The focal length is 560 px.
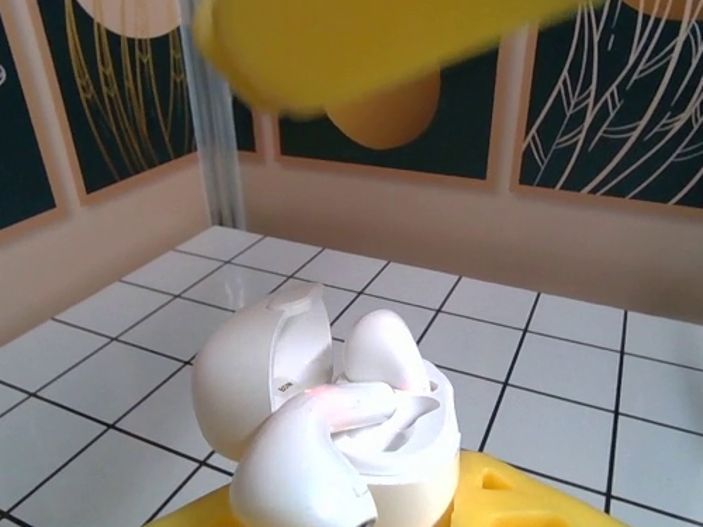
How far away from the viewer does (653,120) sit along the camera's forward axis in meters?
0.610

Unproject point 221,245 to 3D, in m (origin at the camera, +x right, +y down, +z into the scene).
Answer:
(-0.187, -0.026, 0.810)

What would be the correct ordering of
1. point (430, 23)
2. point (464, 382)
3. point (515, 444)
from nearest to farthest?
point (430, 23) → point (515, 444) → point (464, 382)

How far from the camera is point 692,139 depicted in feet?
1.968

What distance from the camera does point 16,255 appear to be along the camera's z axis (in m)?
0.610

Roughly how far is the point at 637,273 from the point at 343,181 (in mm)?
411

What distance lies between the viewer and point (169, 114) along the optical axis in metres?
0.784

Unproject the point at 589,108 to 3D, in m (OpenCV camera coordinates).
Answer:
(0.274, -0.177, 0.634)

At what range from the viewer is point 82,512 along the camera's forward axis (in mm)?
404

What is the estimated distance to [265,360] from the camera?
71mm

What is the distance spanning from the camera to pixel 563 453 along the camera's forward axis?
442 millimetres

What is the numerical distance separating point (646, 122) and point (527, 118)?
130 mm

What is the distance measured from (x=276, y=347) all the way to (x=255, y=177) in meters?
0.825

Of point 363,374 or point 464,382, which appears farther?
point 464,382

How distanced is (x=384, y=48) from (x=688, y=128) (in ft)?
2.180

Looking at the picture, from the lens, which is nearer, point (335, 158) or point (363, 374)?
point (363, 374)

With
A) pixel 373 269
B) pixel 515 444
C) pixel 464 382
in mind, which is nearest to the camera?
pixel 515 444

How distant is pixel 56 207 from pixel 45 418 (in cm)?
26.0

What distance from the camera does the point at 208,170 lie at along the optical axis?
867 millimetres

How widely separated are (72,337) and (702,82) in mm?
724

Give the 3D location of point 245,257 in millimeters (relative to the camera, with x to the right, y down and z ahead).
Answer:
(-146, -7, 776)

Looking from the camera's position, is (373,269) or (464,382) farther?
(373,269)

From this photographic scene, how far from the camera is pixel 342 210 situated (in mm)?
828
